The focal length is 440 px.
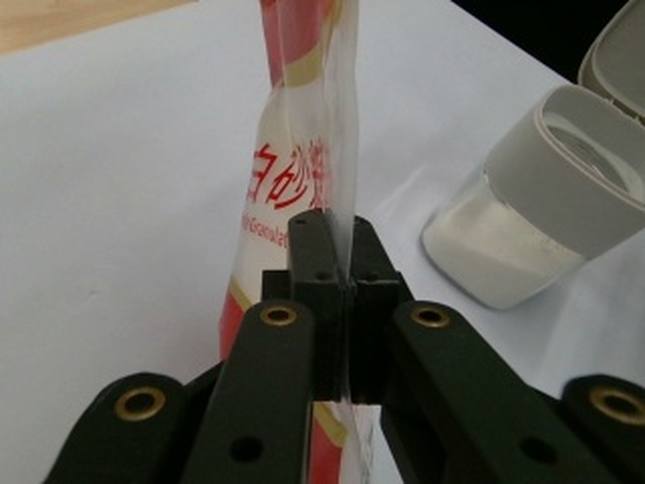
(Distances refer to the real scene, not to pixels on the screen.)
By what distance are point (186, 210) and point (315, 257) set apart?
161 millimetres

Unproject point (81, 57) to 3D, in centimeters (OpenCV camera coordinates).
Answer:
(-15.7, -12.0, 27.0)

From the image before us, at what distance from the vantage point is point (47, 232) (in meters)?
0.199

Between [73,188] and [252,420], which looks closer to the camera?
[252,420]

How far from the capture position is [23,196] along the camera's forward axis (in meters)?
0.204

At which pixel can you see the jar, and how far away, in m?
[551,202], 0.210 m

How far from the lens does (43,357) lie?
0.170m

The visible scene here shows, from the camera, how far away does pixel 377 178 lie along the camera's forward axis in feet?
1.004

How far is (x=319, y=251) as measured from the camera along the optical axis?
0.315ft

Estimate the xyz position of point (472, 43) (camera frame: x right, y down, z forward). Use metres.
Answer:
(0.156, -0.208, 0.472)

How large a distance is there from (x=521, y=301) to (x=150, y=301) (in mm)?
207

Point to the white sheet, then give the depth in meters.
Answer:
[57,220], 0.204 meters

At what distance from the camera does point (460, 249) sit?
0.257m

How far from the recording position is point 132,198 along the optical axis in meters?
0.226

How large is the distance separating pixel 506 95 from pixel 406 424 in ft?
1.406

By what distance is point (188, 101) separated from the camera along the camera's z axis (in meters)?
0.282

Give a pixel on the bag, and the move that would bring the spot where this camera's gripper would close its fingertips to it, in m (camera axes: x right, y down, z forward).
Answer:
[299, 152], offset (-0.007, -0.031, 0.030)

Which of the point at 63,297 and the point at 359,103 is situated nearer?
the point at 63,297

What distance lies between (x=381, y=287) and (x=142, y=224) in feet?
0.568

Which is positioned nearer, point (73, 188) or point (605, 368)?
point (73, 188)
